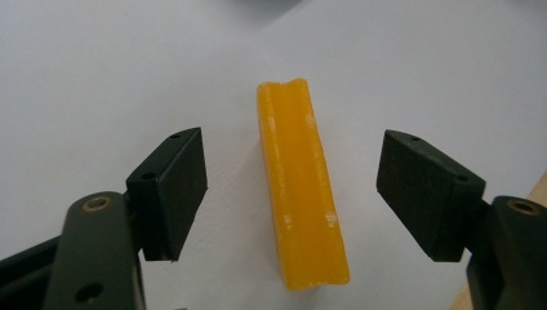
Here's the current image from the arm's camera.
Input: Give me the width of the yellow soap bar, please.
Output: Close to 0.030 m.
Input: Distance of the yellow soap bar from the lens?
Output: Maybe 0.135 m.
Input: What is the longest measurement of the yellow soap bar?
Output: Roughly 0.104 m at its longest.
